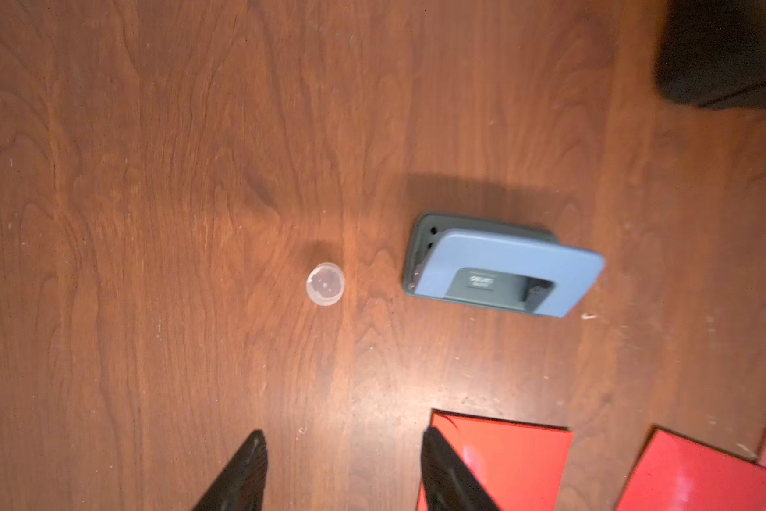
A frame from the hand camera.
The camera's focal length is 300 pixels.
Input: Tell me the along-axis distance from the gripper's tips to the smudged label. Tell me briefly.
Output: Approximately 12.7 cm.
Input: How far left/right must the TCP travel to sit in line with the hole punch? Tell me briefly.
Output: Best guess: 9.4 cm right.
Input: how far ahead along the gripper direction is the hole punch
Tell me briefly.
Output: Approx. 9.4 cm.
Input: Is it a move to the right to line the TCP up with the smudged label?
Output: Yes
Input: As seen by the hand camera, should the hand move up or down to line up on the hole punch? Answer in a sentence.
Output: It's up.
